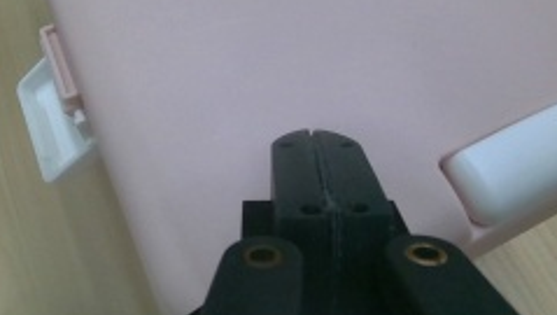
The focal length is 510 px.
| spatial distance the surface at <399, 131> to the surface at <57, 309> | 8.6 inches. |
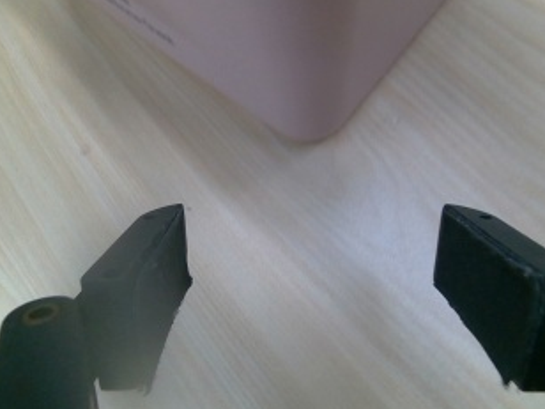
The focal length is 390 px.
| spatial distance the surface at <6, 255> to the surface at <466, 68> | 9.8 inches. |
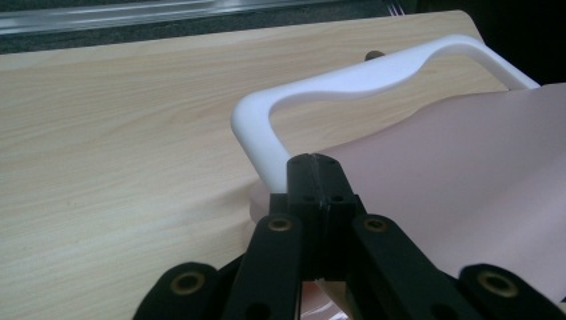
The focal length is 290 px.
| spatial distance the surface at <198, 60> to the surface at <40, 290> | 11.6 inches. |
